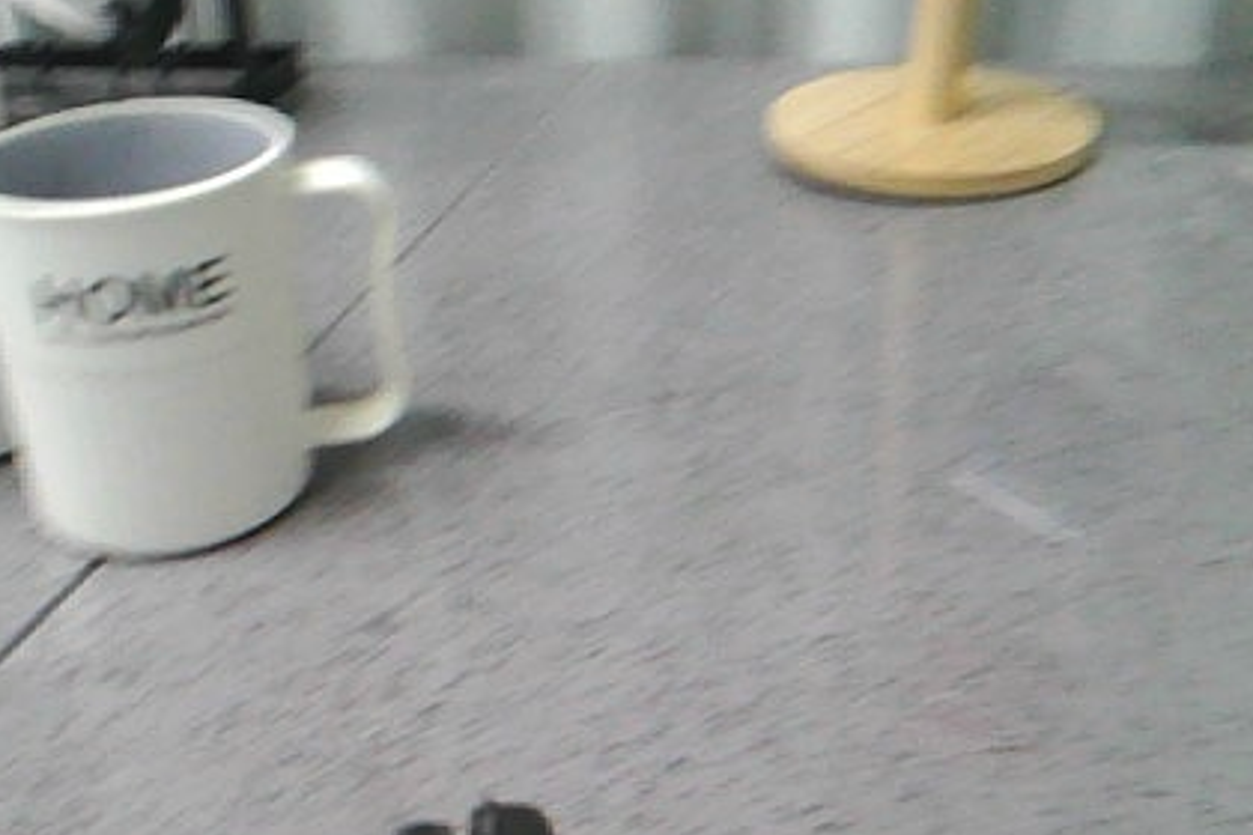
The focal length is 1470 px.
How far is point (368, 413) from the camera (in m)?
0.412
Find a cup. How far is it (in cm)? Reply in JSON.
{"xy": [123, 234], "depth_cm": 33.4}
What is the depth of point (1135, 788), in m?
0.287
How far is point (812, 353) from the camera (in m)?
0.457
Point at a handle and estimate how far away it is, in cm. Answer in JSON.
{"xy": [341, 421], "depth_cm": 41.1}
